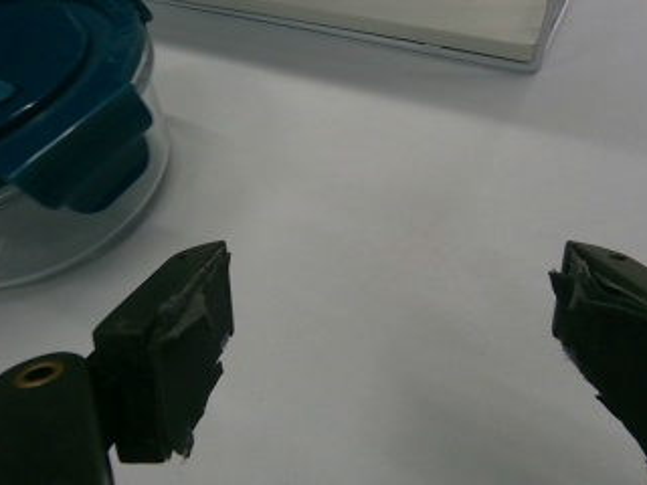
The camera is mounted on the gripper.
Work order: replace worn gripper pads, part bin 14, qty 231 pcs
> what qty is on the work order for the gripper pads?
The quantity is 231 pcs.
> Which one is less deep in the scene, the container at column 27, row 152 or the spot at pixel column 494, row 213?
The container at column 27, row 152.
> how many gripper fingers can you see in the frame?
Two gripper fingers are visible.
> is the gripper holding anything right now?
No, there's nothing between the fingers.
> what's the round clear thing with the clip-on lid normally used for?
Storing food
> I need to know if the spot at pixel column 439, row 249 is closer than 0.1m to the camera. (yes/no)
No.
